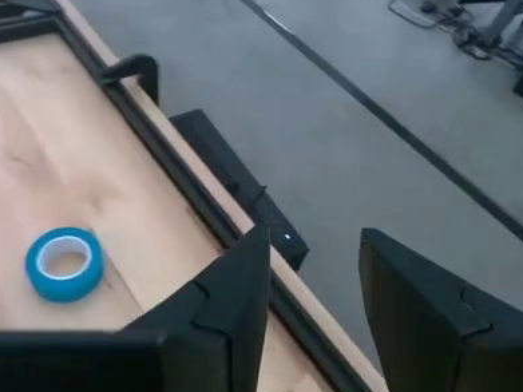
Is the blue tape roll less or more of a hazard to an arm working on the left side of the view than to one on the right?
More.
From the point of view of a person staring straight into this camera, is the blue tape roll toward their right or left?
Right.
